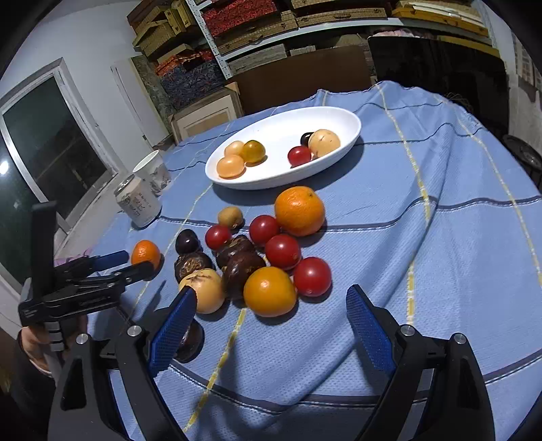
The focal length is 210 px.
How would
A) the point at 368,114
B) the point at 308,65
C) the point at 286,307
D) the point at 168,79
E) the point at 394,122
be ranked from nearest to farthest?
1. the point at 286,307
2. the point at 394,122
3. the point at 368,114
4. the point at 308,65
5. the point at 168,79

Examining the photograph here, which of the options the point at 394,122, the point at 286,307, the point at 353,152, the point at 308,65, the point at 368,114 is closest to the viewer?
the point at 286,307

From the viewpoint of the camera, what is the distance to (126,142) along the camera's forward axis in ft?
3.698

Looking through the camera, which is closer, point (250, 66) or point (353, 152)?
point (353, 152)

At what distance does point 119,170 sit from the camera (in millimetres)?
1146

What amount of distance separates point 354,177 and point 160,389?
312 millimetres

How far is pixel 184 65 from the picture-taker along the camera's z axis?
1133 mm

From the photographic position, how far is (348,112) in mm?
290

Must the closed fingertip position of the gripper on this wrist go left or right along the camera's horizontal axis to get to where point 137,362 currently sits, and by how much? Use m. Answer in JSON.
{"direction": "left", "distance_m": 0.047}

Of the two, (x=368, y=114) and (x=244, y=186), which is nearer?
(x=244, y=186)

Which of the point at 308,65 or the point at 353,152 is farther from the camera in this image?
the point at 308,65

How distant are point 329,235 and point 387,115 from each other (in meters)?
0.317

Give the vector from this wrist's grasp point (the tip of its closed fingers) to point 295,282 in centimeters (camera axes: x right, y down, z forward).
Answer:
(1.6, 0.1, 2.0)

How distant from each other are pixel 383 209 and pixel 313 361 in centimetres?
15.3

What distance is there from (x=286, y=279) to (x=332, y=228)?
7.9 centimetres

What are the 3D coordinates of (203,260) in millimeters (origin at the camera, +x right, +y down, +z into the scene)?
(-69, 29, 200)

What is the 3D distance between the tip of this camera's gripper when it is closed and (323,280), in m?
0.038

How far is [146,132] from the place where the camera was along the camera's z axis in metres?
1.253

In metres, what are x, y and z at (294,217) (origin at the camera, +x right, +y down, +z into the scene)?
(0.019, -0.012, 0.176)

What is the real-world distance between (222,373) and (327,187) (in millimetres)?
220

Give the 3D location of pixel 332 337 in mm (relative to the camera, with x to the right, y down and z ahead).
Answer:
(40, 69, 120)

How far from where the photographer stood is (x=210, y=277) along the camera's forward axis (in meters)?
0.162

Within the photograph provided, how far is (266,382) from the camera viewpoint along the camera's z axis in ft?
0.394

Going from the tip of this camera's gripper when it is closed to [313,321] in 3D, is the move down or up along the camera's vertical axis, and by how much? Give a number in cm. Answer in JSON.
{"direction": "down", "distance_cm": 3.1}

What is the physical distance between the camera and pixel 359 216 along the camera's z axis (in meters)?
0.192

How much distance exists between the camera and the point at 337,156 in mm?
228

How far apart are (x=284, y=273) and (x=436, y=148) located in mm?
240
